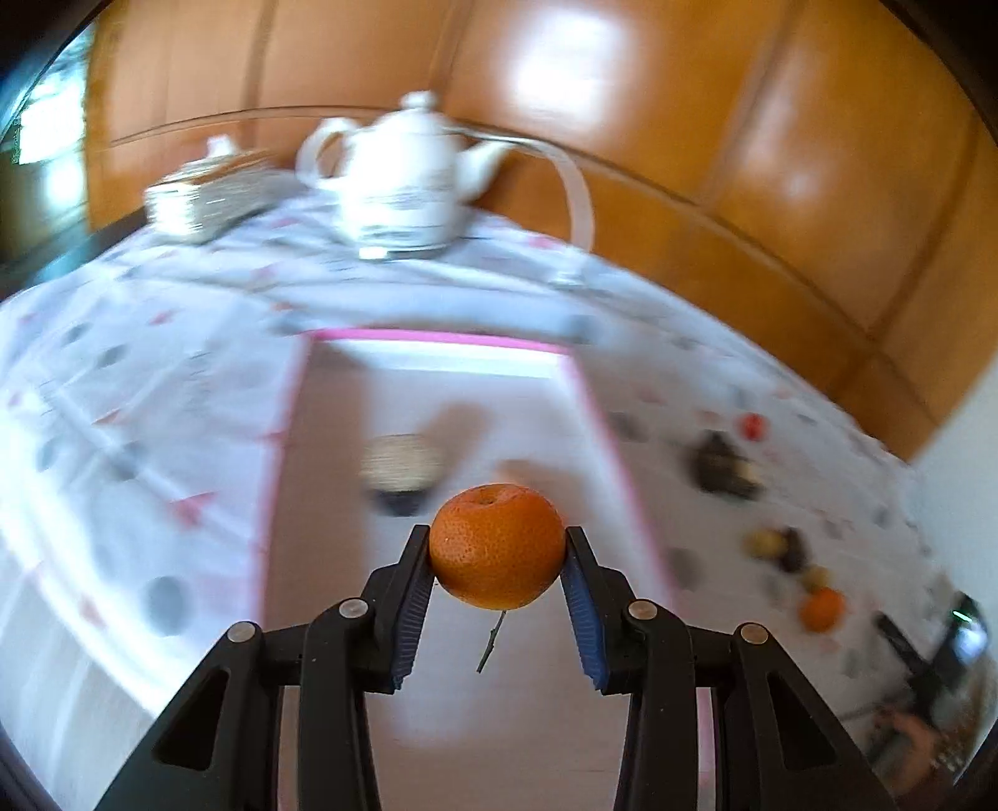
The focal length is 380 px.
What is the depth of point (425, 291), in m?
0.324
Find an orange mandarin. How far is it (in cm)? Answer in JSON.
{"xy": [498, 546], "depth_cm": 9.5}
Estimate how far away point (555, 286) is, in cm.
40.0
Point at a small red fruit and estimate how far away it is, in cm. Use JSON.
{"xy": [753, 426], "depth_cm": 34.4}
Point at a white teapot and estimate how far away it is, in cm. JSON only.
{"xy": [406, 181], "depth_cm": 32.2}
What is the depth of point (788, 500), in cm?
31.2
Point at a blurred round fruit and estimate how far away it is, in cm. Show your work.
Position in the image: (403, 465)
Opposite edges: (377, 502), (421, 437)
Size in pixels = sqrt((421 - 377)^2 + (502 - 437)^2) = 78 px
Physical size ≈ 4.0 cm
Distance from the camera = focal length * physical size / size in pixels = 380 * 4.0 / 78 = 19.5 cm
